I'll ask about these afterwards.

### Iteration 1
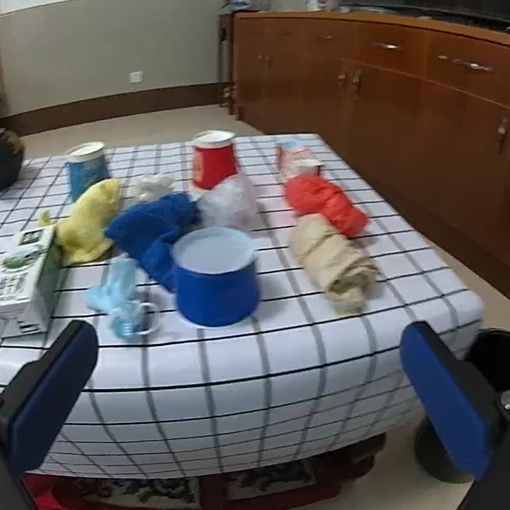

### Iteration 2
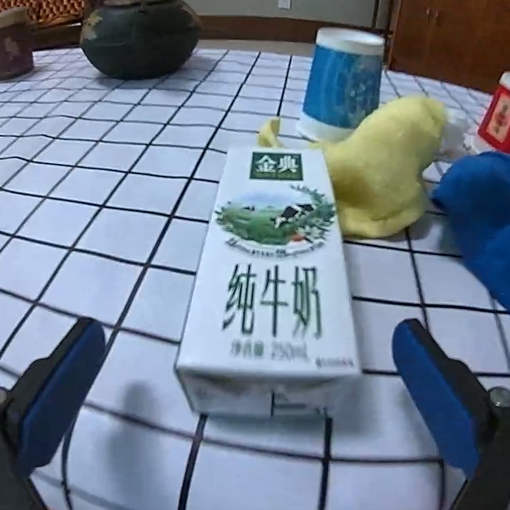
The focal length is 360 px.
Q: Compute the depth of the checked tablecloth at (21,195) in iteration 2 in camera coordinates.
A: 8.3 inches
